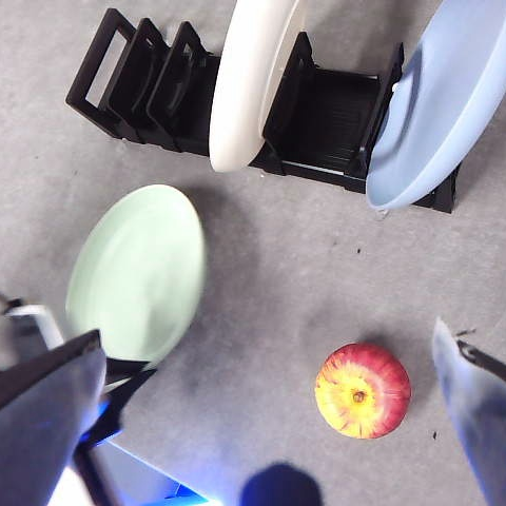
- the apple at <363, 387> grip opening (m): 0.07
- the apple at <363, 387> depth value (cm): 35
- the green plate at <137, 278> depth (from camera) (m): 0.51
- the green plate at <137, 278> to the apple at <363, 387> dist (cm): 27
